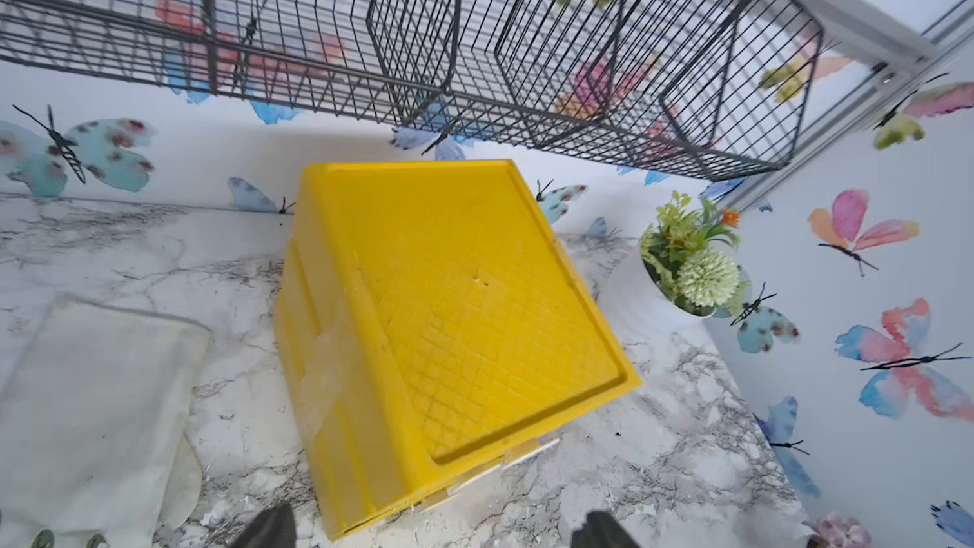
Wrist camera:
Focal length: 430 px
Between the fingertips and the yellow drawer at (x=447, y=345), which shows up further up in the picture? the yellow drawer at (x=447, y=345)
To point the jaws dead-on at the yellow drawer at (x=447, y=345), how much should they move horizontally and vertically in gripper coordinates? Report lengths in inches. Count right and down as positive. (+0.4, +2.3)
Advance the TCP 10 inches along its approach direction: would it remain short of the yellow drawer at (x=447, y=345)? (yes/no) no
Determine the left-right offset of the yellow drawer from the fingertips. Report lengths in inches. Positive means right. +0.4
